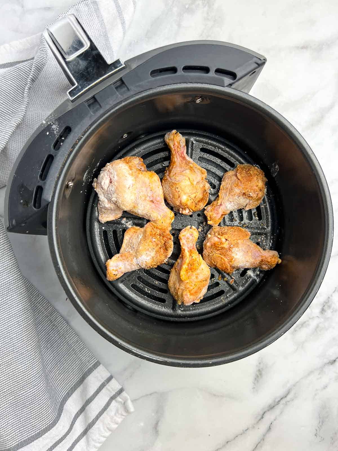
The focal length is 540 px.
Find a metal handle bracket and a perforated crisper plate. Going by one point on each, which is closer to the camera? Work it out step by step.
Metal handle bracket: pixel (78, 56), depth ≈ 43.0 cm
Perforated crisper plate: pixel (157, 278), depth ≈ 53.3 cm
Comparison: 43.0 < 53.3
Closer: metal handle bracket
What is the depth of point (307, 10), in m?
0.560
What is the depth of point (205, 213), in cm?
51.8
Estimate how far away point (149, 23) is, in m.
0.554
